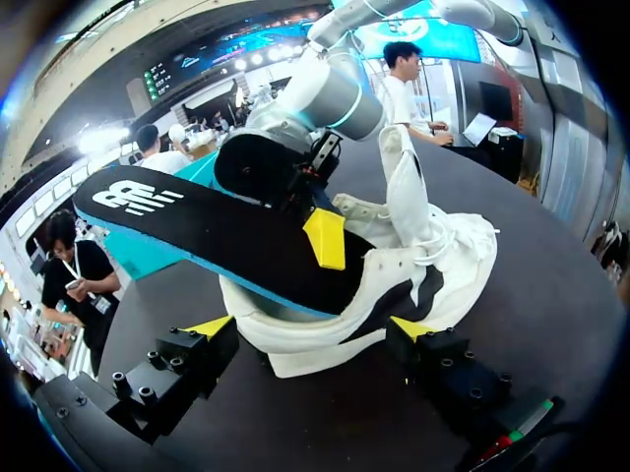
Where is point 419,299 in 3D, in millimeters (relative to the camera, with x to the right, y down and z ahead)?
(84, 46, 143)

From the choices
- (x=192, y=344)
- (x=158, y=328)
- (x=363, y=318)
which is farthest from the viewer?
(x=158, y=328)

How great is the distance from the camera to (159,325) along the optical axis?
0.847 feet

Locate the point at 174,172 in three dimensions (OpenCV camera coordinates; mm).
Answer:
(-896, -443, 1084)

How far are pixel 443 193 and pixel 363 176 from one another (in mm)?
188

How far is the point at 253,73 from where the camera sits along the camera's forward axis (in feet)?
14.375

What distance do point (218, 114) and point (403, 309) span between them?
649.9 centimetres

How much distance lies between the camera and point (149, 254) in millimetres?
357

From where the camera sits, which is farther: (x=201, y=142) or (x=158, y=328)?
(x=201, y=142)

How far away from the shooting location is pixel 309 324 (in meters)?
0.130

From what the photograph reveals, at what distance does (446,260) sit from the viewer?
0.146 metres

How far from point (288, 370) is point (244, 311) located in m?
0.089

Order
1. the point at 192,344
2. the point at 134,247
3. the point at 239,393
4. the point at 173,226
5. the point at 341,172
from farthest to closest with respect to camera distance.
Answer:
the point at 341,172 > the point at 134,247 > the point at 239,393 > the point at 173,226 > the point at 192,344

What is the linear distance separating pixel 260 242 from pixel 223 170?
10.0 centimetres

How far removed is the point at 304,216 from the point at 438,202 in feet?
0.916

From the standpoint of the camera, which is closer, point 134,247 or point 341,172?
point 134,247

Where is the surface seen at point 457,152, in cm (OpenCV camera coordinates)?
(83.7, -51.1, 91.6)

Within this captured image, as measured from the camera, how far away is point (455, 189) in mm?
327

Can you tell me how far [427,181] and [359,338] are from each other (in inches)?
13.91

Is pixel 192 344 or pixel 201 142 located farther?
pixel 201 142

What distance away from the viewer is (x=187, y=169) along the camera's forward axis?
0.598m

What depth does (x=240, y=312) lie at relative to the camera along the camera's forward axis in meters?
0.129

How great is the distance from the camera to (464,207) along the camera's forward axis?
0.283 metres
